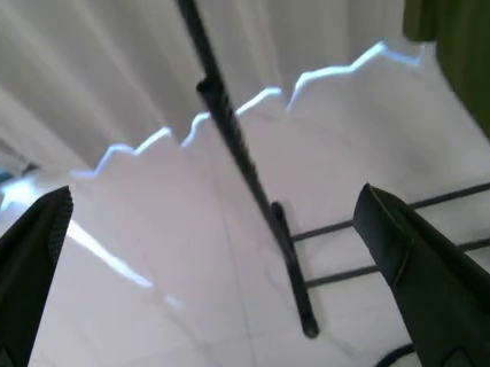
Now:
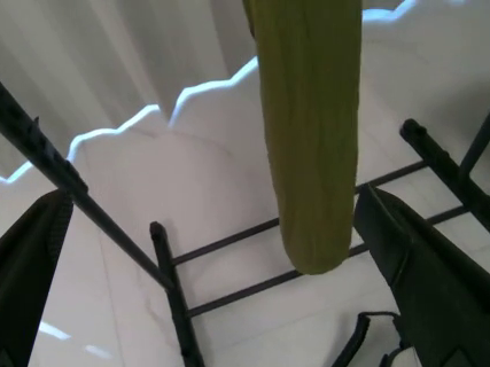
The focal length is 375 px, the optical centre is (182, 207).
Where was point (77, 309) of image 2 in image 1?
[204, 269]
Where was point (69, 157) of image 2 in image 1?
[191, 134]
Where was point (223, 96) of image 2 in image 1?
[342, 83]
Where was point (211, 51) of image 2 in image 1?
[338, 39]
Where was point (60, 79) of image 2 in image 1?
[195, 65]
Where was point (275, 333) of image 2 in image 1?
[387, 310]
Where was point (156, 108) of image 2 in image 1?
[275, 91]
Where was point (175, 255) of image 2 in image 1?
[293, 233]
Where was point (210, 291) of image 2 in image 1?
[327, 267]
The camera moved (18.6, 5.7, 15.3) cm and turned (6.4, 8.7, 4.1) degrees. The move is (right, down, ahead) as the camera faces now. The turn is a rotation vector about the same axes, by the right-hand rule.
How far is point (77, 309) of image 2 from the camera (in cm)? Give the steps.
Same point in image 1: (204, 269)
Lens distortion: small
Corrected for the turn = (204, 269) rotated by (-6.4, -8.7, -4.1) degrees = (153, 313)
Shift in x = 153 − 77 = 76 px
Pixels from centre = 153 − 182 = -29 px
Depth = (focal length × move right − pixels from centre × move ahead) / shift = (375 × 18.6 − (-29) × 15.3) / 76 = (6975 − (-443.7)) / 76 = 7418.7 / 76 = 97.6 cm
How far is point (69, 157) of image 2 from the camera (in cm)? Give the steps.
Same point in image 1: (191, 134)
Lens distortion: small
Corrected for the turn = (191, 134) rotated by (-6.4, -8.7, -4.1) degrees = (130, 178)
Shift in x = 130 − 69 = 61 px
Pixels from centre = 130 − 182 = -52 px
Depth = (focal length × move right − pixels from centre × move ahead) / shift = (375 × 18.6 − (-52) × 15.3) / 61 = (6975 − (-795.6)) / 61 = 7770.6 / 61 = 127.4 cm
